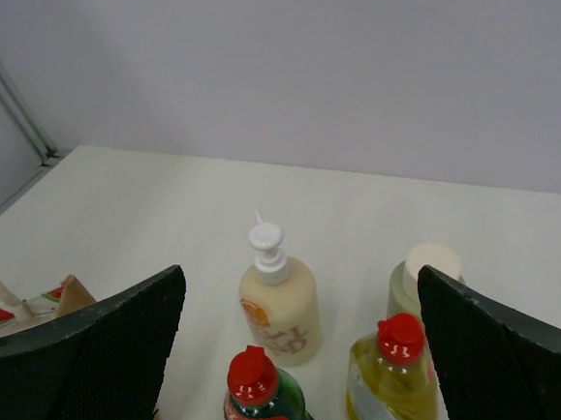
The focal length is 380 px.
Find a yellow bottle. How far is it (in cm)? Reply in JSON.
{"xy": [391, 398], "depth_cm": 25.8}
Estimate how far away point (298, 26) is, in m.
0.499
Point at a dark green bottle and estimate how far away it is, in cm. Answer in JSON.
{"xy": [264, 412], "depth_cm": 23.1}
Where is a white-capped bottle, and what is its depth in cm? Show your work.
Pixel: (277, 285)
Edge pixels: (239, 293), (315, 284)
Size in pixels = √((315 − 239)² + (293 − 284)²) = 77 px
Real size ≈ 7.3 cm
Distance = focal length × real size ÷ size in pixels = 380 × 7.3 ÷ 77 = 36.0 cm
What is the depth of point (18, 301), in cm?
33.2
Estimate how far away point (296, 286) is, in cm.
35.6
